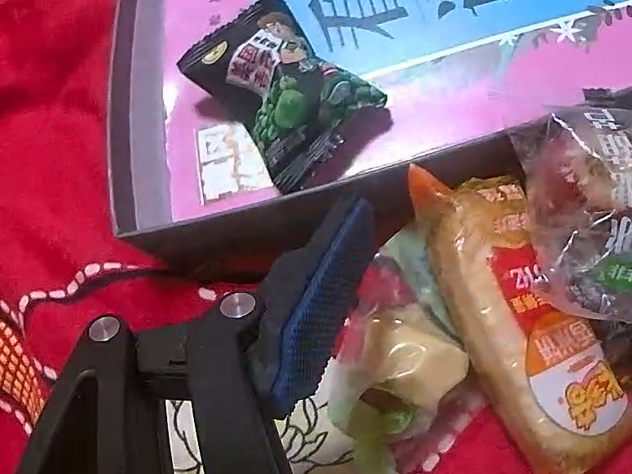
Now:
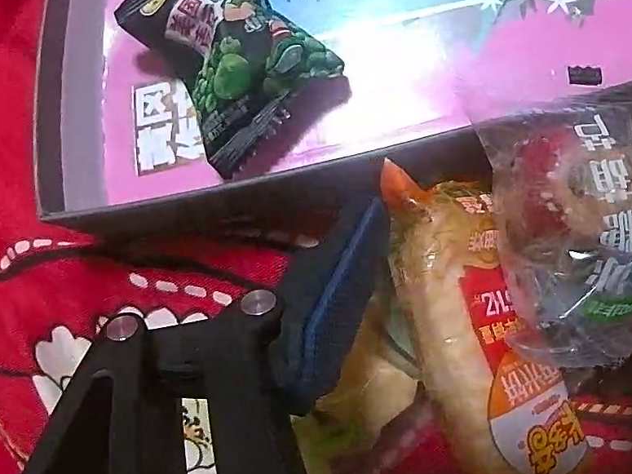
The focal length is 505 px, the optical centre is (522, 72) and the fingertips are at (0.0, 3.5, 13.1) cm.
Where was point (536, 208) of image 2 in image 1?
[557, 181]
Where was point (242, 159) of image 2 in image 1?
[302, 179]
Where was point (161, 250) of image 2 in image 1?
[227, 266]
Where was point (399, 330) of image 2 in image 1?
[439, 309]
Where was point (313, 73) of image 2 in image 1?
[360, 105]
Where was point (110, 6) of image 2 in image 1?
[170, 60]
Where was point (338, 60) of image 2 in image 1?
[380, 94]
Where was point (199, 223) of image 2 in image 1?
[262, 238]
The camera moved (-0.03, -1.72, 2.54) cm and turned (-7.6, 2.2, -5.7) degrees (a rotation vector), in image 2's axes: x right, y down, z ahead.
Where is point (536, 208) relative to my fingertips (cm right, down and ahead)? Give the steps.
Match in image 1: (557, 181)
Lens distortion: small
Corrected for the turn = (557, 181) rotated by (7.6, -2.2, 5.7) degrees = (530, 114)
Shift in y = 114 − 208 = -94 px
Pixels from centre = 114 − 72 = 42 px
Depth = (focal length × move down − pixels from centre × move ahead) ÷ shift = (505 × (-1.72) − 42 × 2.54) ÷ (-94) = (-868.6 − 106.68) ÷ (-94) = -975.28 ÷ (-94) = 10.4 cm
Right of the camera = (x − centre x) × depth ÷ focal length = (536 − 522) × 10.4 ÷ 505 = 0.3 cm
Down from the camera = (y − centre y) × depth ÷ focal length = (208 − 72) × 10.4 ÷ 505 = 2.8 cm
Offset = (right, down, depth) − fingertips = (0.3, 2.8, 10.4) − (0.0, 3.5, 13.1) = (0.3, -0.7, -2.7) cm
Would the fingertips close on that exact spot? maybe
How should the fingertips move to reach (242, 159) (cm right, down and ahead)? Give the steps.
Match in image 1: (302, 179)
Lens distortion: significant, but it mostly cancels in the depth
Corrected for the turn = (302, 179) rotated by (7.6, -2.2, 5.7) degrees = (276, 89)
Shift in y = 89 − 159 = -70 px
Pixels from centre = 89 − 72 = 17 px
Depth = (focal length × move down − pixels from centre × move ahead) ÷ shift = (505 × (-1.72) − 17 × 2.54) ÷ (-70) = (-868.6 − 43.18) ÷ (-70) = -911.78 ÷ (-70) = 13.0 cm
Right of the camera ≈ -8.2 cm
Down from the camera ≈ 2.6 cm
Offset = (right, down, depth) − fingertips = (-8.2, 2.6, 13.0) − (0.0, 3.5, 13.1) = (-8.2, -0.9, -0.1) cm
Would the fingertips close on that exact spot? no
